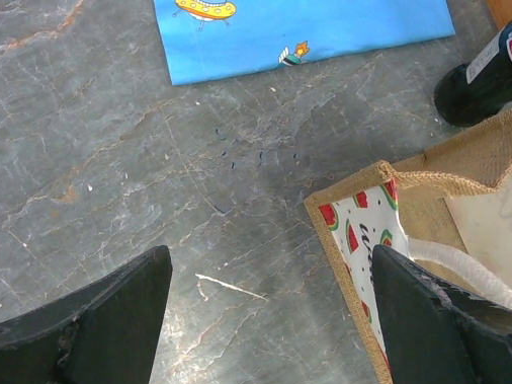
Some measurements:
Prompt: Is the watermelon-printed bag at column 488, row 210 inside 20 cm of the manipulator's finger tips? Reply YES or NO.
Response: NO.

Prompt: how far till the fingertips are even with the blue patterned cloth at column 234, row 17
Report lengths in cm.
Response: Approximately 29.2 cm.

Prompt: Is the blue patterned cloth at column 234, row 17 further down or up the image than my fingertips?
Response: Up.

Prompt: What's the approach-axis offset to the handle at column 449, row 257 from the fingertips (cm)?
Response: Approximately 1.3 cm.

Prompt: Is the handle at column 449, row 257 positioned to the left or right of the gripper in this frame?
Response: Right.

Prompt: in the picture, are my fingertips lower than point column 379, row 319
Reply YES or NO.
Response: NO.

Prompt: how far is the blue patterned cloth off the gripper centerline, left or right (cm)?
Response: 3.4 cm to the left.

